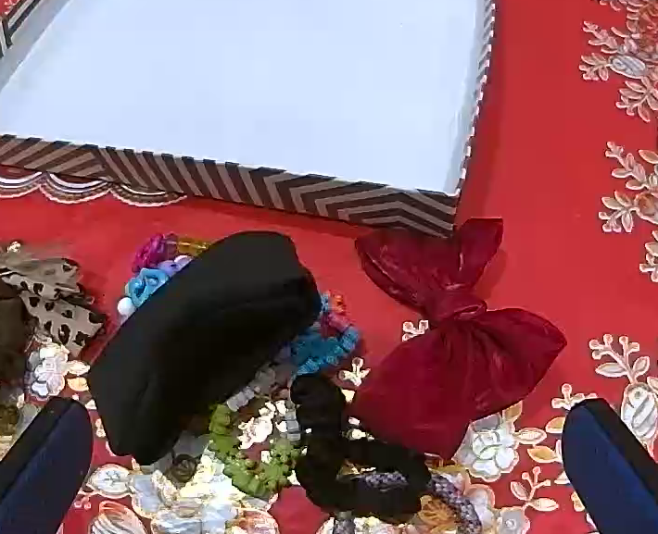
From where the picture was taken, the surface at (550,206) is about 27.2cm away.
As far as I can tell, the surface at (595,148) is 28.6cm from the camera.
The surface at (409,236) lies at roughly 26.0cm from the camera.
Of the two, the surface at (178,150) and the surface at (54,391), the farther is the surface at (178,150).
In camera coordinates, the surface at (221,224) has a depth of 28.3cm.
The depth at the surface at (221,208) is 28.7cm.
